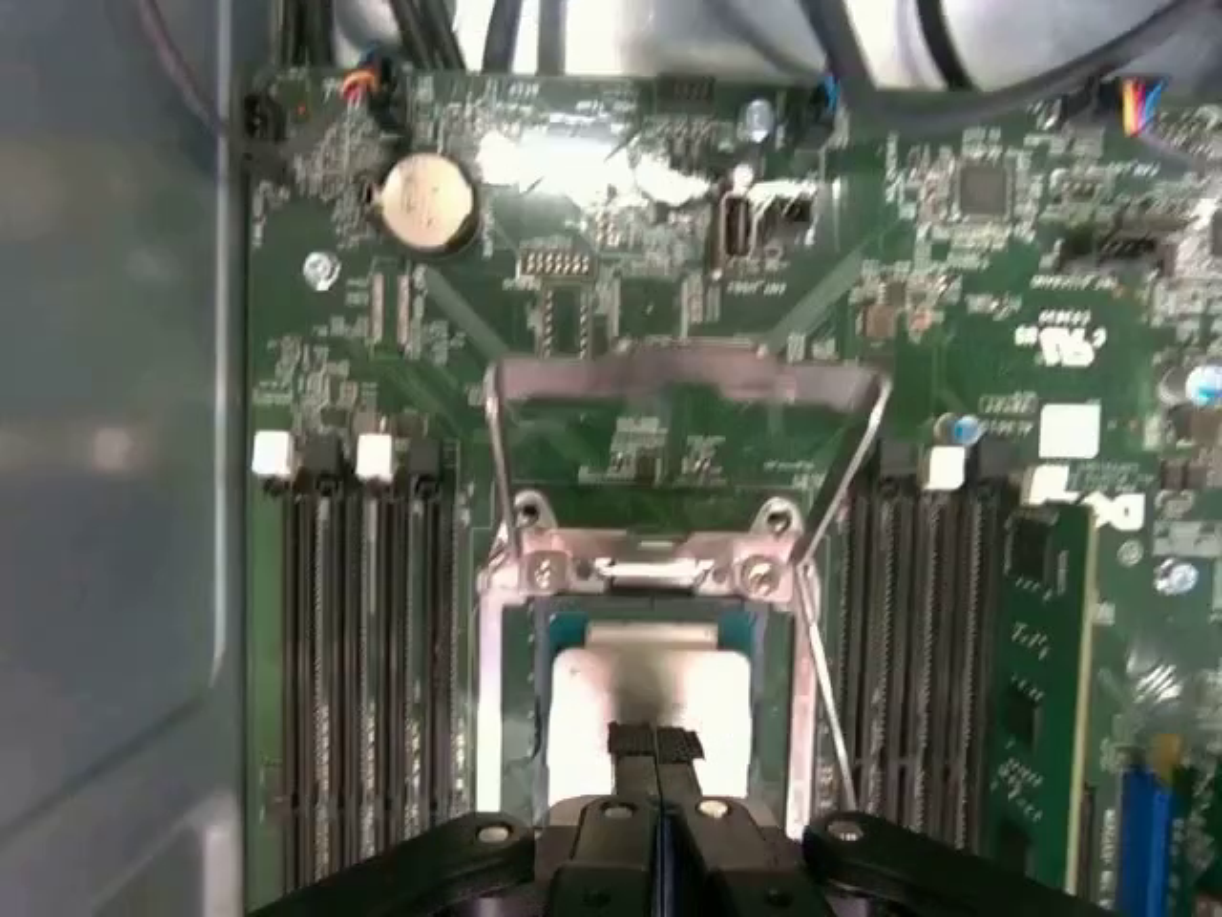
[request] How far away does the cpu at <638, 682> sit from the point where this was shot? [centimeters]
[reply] 16 cm
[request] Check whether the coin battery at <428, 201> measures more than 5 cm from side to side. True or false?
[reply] false
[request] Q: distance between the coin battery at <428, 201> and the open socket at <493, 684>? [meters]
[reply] 0.11 m
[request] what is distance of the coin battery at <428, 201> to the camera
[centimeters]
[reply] 16 cm
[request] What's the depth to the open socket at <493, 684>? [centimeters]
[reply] 17 cm
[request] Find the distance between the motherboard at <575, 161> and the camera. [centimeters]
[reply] 17 cm
